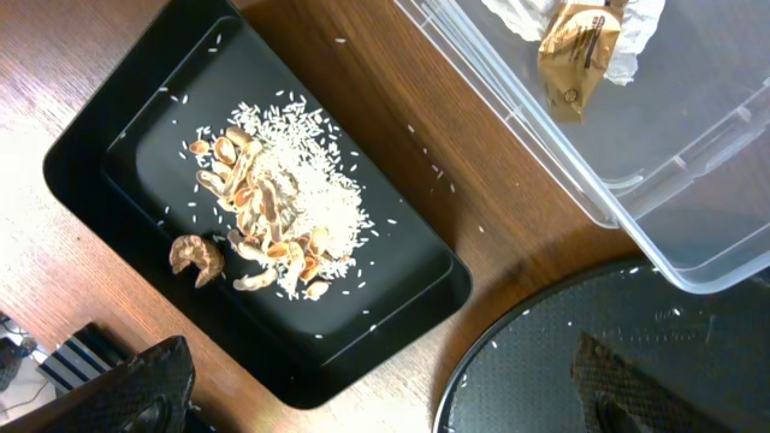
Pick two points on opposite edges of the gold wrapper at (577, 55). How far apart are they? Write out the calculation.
True size ~ 4.1 cm
Edge pixels: (541, 42), (607, 66)
Apparent size = sqrt((607 - 541)**2 + (66 - 42)**2) = 70 px
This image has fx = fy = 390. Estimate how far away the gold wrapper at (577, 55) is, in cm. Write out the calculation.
Distance = focal length * true size / apparent size = 390 * 4.1 / 70 = 22.8 cm
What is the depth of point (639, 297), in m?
0.306
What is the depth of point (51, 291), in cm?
34.5
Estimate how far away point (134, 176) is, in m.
0.305
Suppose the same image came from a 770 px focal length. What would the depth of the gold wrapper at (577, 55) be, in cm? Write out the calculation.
Distance = focal length * true size / apparent size = 770 * 4.1 / 70 = 45.1 cm
